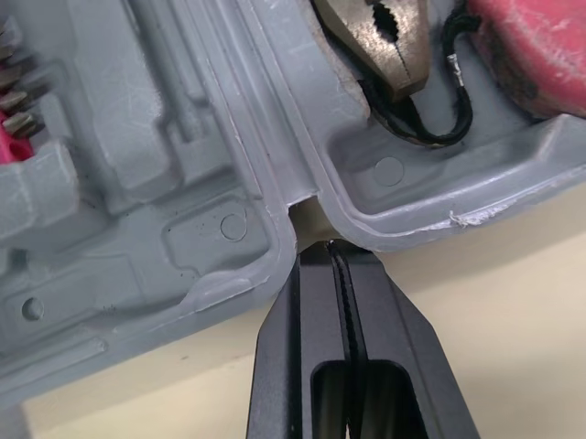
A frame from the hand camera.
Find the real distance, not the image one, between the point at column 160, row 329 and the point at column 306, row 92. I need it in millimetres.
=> roughly 69mm
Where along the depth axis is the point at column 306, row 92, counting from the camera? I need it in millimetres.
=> roughly 89mm
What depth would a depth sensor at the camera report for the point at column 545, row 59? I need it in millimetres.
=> roughly 76mm
